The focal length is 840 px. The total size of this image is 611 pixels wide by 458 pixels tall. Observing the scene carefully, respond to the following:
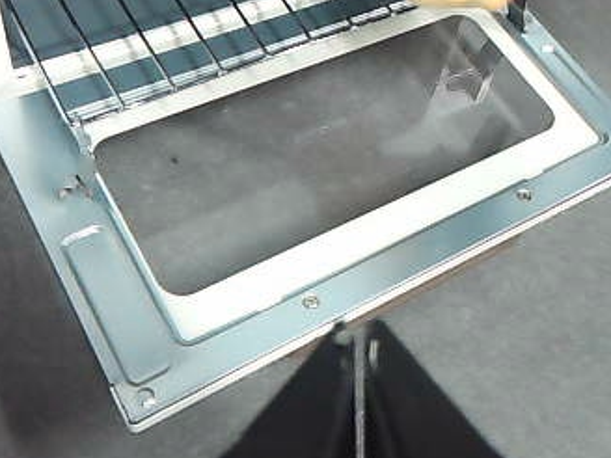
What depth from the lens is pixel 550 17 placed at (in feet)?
1.730

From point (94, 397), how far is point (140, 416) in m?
0.052

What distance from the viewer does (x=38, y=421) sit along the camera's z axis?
36.1cm

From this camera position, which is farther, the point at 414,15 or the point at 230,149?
the point at 414,15

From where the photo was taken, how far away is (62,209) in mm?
364

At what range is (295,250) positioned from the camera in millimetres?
373

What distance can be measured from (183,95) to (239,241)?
0.081 metres

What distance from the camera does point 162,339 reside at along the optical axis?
341 millimetres

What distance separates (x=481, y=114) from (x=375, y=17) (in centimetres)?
8.6

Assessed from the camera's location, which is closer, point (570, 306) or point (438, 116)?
point (570, 306)

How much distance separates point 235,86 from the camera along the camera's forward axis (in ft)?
1.464

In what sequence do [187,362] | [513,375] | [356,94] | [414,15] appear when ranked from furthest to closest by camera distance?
[414,15] → [356,94] → [513,375] → [187,362]

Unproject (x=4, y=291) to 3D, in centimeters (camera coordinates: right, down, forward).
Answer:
(-13.1, 2.6, 38.6)

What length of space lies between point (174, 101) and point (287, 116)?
0.207 ft

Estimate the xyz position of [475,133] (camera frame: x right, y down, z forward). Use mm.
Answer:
(97, -54, 472)

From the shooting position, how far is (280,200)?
0.430 metres

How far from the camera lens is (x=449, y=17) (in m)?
0.513

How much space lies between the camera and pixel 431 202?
39.8cm

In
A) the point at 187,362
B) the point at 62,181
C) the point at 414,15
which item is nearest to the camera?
the point at 187,362

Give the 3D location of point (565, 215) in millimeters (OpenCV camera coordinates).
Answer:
(141, -7, 453)

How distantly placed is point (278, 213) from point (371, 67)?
0.115 metres

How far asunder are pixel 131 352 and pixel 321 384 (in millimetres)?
246

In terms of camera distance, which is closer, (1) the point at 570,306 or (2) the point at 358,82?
(1) the point at 570,306
